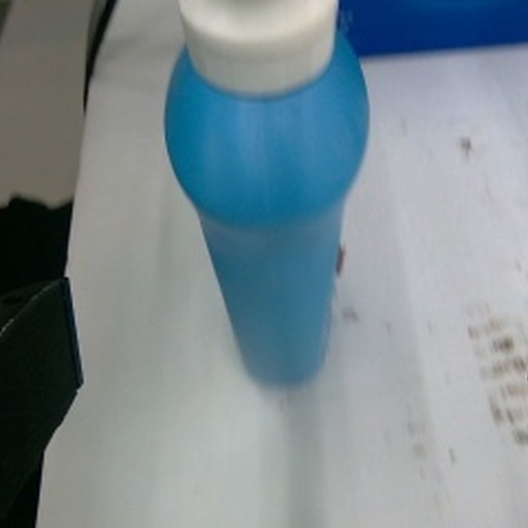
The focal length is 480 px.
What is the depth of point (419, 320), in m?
0.26
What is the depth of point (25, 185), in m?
1.09
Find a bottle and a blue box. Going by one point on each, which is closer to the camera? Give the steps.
Bottle: pixel (267, 104), depth ≈ 10.1 cm
Blue box: pixel (388, 27), depth ≈ 32.5 cm
Depths: 10.1 < 32.5
Answer: bottle
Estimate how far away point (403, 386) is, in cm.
24.1
